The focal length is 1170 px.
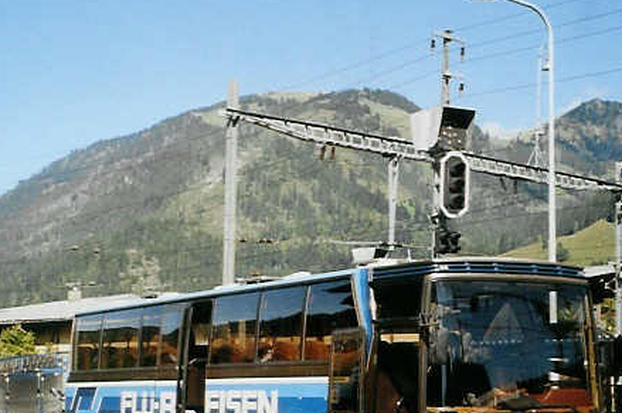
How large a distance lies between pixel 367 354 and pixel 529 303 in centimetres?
210

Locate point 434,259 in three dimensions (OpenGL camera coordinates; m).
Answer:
(1.47, -0.64, -13.95)

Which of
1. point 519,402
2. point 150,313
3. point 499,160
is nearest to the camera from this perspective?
point 519,402

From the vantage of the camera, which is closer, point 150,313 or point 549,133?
point 150,313

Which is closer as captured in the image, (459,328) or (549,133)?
(459,328)

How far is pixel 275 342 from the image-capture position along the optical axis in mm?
16796

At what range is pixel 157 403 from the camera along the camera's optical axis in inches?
780

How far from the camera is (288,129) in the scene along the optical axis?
3388cm

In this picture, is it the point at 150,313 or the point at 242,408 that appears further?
the point at 150,313

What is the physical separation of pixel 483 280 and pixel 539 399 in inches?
60.8

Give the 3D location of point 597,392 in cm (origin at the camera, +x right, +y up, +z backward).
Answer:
(351, -228, -1428)

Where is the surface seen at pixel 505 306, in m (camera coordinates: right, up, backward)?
(2.32, -1.19, -13.94)

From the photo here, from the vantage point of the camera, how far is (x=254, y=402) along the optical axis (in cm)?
1705

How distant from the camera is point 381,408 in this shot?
1464 cm

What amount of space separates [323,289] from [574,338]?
3490 millimetres

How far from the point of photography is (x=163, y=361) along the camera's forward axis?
65.2ft

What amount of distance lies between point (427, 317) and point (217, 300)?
5.69 metres

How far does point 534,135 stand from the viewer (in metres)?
36.7

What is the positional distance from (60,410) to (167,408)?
10.0 m

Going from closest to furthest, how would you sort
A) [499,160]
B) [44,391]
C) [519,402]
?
[519,402]
[44,391]
[499,160]

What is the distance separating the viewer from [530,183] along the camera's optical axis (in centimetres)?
3709

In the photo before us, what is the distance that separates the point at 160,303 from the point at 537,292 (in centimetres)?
812

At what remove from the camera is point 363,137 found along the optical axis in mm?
35254
